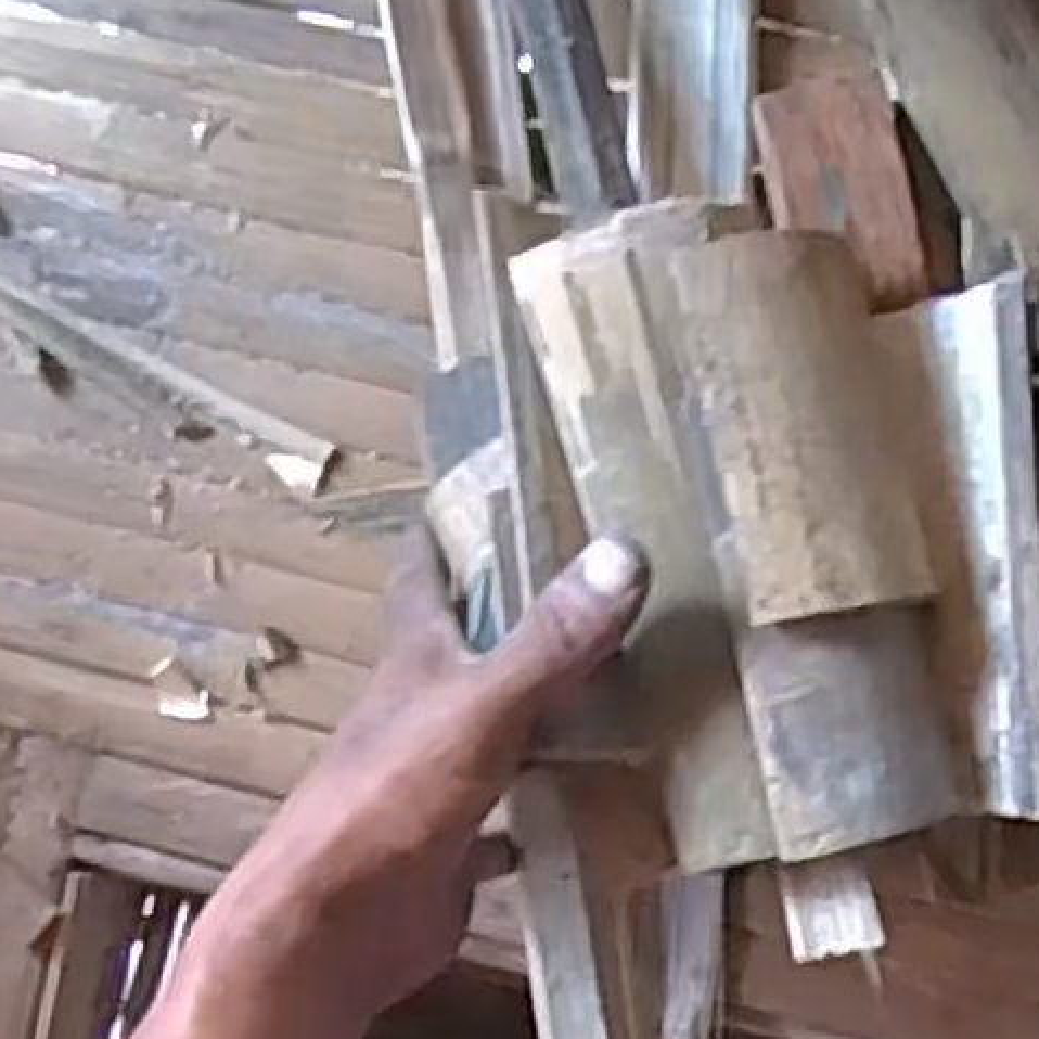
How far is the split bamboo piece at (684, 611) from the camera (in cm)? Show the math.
Opposite edges: (654, 202), (680, 869)
Real span: about 18.1 cm
Apparent span = sqrt((680 - 654)^2 + (869 - 202)^2) = 668 px
Focal length: about 1550 px
Distance from the camera = focal length * real span / apparent span = 1550 * 18.1 / 668 = 42.0 cm
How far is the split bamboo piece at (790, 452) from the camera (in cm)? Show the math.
Opposite edges: (750, 230), (842, 615)
Real span: about 10.7 cm
Apparent span = sqrt((842 - 750)^2 + (615 - 230)^2) = 396 px
Distance from the camera = focal length * real span / apparent span = 1550 * 10.7 / 396 = 41.9 cm
